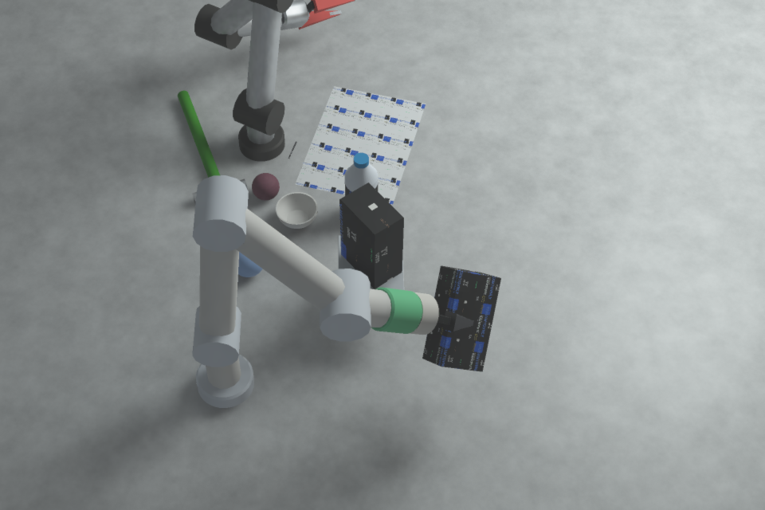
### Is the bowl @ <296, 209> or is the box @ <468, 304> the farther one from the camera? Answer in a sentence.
The bowl is further away.

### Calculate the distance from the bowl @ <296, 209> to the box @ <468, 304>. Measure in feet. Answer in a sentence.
It comes to 1.8 feet.

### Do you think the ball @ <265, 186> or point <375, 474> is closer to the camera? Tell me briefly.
Going with point <375, 474>.

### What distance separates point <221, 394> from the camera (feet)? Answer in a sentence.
Point <221, 394> sits about 7.2 feet away.

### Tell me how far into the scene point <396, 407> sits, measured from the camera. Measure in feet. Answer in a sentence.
Point <396, 407> sits about 7.3 feet away.

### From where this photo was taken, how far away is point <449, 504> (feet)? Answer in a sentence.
It's 6.9 feet away.

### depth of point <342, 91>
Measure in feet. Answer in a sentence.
It's 8.9 feet away.

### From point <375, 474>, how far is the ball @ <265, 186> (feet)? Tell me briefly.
2.2 feet

